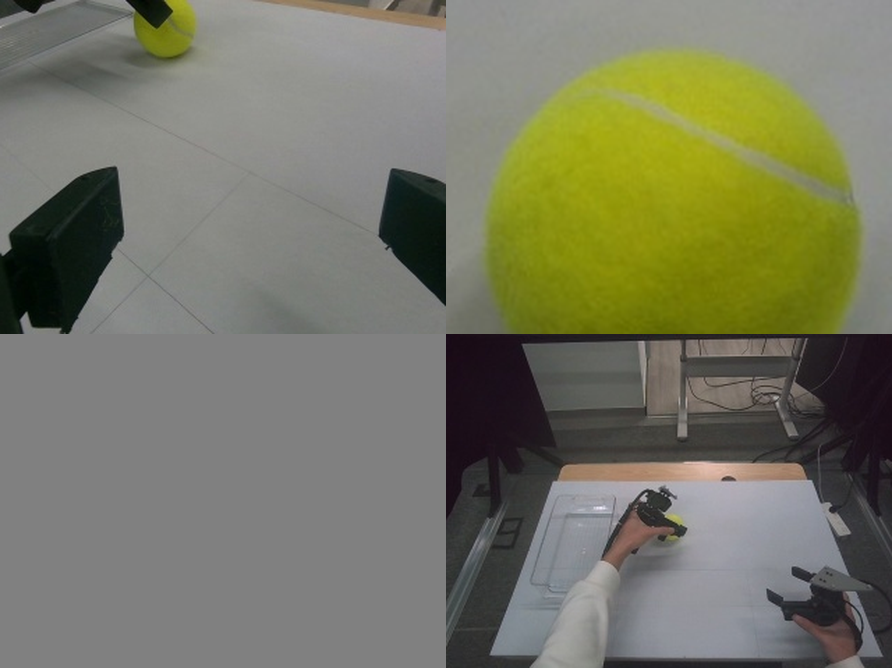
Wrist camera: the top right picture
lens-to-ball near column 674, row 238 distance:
72 millimeters
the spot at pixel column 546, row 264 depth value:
74 millimeters
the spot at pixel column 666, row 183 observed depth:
73 millimeters
